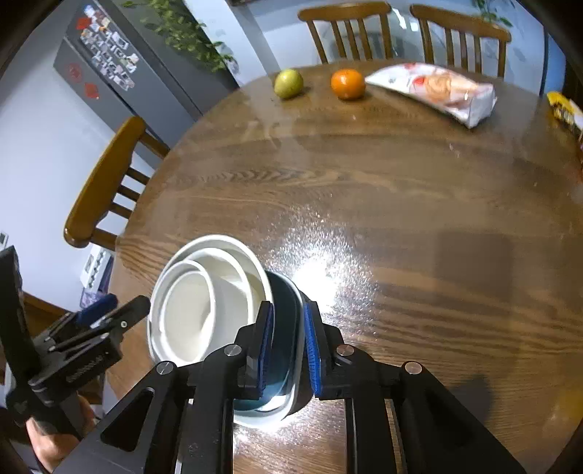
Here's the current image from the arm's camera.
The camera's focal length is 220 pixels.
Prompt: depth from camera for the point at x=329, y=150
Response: ~28.3 cm.

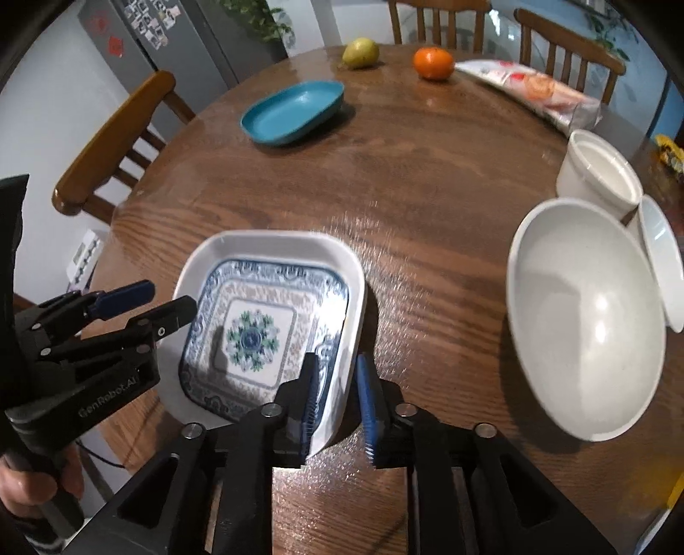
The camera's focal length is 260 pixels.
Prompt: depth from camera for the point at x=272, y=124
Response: ~28.0 cm.

